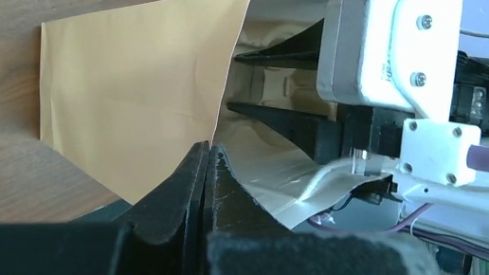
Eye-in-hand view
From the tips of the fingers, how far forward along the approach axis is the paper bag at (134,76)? Around 6 cm
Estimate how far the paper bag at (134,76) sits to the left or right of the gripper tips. 4 cm to the left
